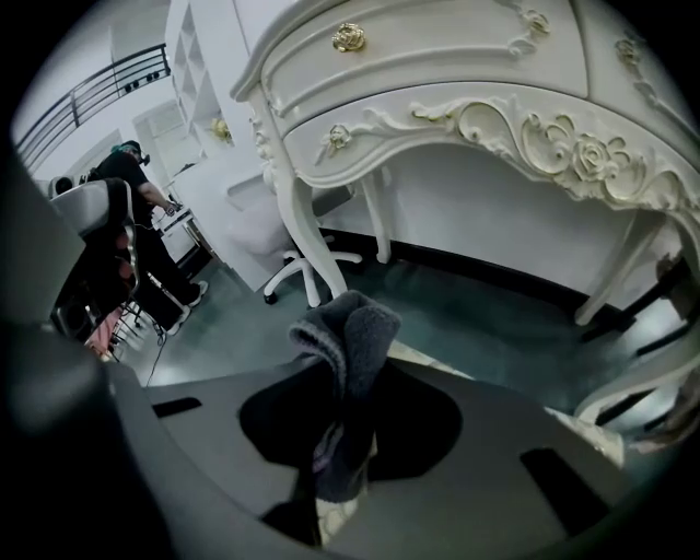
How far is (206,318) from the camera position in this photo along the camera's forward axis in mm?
902

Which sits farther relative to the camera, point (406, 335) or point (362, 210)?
point (362, 210)

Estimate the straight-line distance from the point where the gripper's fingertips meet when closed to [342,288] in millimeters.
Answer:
462

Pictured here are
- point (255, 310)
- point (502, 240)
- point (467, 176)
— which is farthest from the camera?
point (255, 310)

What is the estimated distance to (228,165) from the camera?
0.590m

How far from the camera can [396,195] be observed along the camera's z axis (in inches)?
24.68

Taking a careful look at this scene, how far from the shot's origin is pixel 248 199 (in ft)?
2.355

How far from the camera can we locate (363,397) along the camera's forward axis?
0.085m

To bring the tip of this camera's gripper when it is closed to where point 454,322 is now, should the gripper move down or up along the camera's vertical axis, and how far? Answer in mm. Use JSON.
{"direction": "down", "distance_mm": 117}

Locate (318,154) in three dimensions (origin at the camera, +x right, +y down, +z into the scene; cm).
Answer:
(-4.9, -16.3, 18.8)

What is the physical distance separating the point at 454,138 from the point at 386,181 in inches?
22.06

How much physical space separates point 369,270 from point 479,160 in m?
0.653

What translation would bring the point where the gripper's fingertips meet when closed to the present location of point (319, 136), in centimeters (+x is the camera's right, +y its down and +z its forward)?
(-3.8, -23.0, 6.2)

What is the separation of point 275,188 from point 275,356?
638mm

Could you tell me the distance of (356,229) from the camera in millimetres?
903

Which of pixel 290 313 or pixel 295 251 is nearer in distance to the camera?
pixel 290 313

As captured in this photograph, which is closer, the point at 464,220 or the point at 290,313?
the point at 464,220

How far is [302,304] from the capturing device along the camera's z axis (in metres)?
0.783

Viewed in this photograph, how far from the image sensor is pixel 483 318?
52.4 cm

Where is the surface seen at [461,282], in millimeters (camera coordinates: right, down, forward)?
(467, 25, 659)

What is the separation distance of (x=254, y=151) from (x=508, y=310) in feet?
4.507

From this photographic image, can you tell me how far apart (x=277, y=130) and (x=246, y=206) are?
0.660 metres

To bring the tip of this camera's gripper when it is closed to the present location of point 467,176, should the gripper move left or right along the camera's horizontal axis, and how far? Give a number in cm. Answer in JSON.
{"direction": "right", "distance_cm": 36.8}

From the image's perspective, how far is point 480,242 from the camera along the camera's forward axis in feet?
1.756

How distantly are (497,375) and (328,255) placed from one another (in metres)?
0.656

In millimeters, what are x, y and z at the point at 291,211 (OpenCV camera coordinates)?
(-141, -145, 338)

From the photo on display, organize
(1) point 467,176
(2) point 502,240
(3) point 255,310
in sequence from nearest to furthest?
(1) point 467,176
(2) point 502,240
(3) point 255,310
